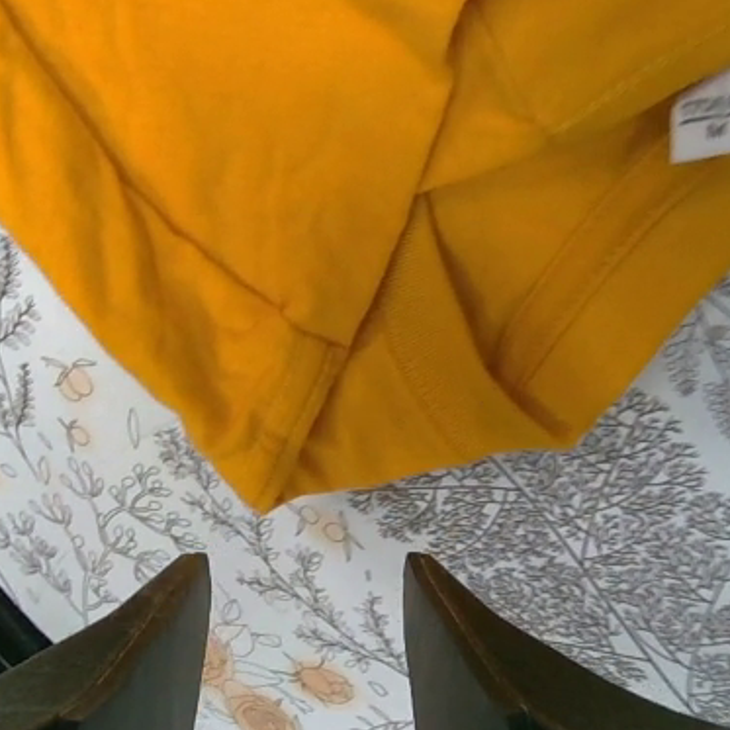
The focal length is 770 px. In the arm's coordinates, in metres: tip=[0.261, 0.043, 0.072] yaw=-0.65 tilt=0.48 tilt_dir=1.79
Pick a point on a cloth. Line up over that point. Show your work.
Cloth: at (386, 233)
Where the gripper would land: (386, 444)
Offset right in the image ≈ -0.002 m
Offset up in the image ≈ 0.052 m
Image right, in the arm's axes = (cos(yaw), sin(yaw)) = (cos(-0.65), sin(-0.65)) = (0.796, -0.605)
Image up, in the arm's axes = (-sin(yaw), cos(yaw)) = (0.605, 0.796)
Move = offset right × image right + offset up × image up = -0.002 × (0.796, -0.605) + 0.052 × (0.605, 0.796) = (0.030, 0.043) m
Goal = tip + move = (0.261, 0.043) + (0.030, 0.043) = (0.291, 0.086) m
Length of the move = √(0.030² + 0.043²) = 0.052 m
Lined up before moving (within 0.02 m)? 0.052 ≥ 0.02, so no
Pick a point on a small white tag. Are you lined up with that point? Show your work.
Small white tag: at (717, 116)
Where the gripper would land: (386, 444)
Offset right in the image ≈ 0.055 m
Offset up in the image ≈ 0.078 m
Image right, in the arm's axes = (cos(yaw), sin(yaw)) = (cos(-0.65), sin(-0.65)) = (0.796, -0.605)
Image up, in the arm's axes = (-sin(yaw), cos(yaw)) = (0.605, 0.796)
Move = offset right × image right + offset up × image up = 0.055 × (0.796, -0.605) + 0.078 × (0.605, 0.796) = (0.091, 0.029) m
Goal = tip + move = (0.261, 0.043) + (0.091, 0.029) = (0.352, 0.072) m
Length of the move = √(0.091² + 0.029²) = 0.096 m
Lined up (within 0.02 m)? 0.096 ≥ 0.02, so no
